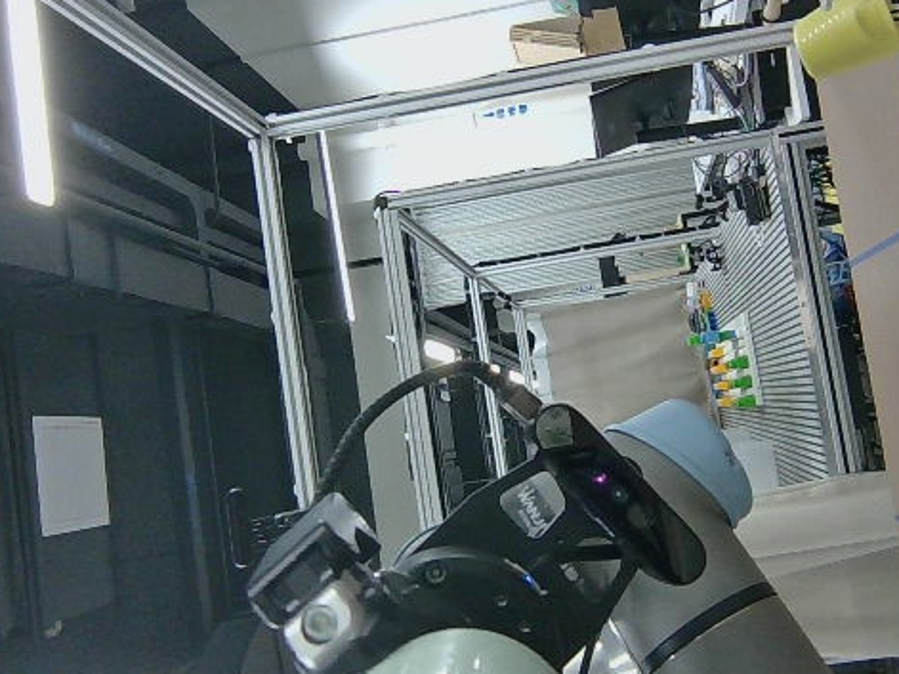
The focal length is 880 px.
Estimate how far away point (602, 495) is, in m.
0.36
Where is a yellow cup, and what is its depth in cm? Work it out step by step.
Position in the image: (840, 39)
Edges: (834, 1), (858, 65)
Size in pixels = sqrt((858 - 834)^2 + (65 - 1)^2) = 68 px
Actual size ≈ 6.1 cm
Depth = focal length * actual size / size in pixels = 880 * 6.1 / 68 = 78.9 cm
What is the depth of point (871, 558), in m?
1.86
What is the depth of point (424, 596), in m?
0.32
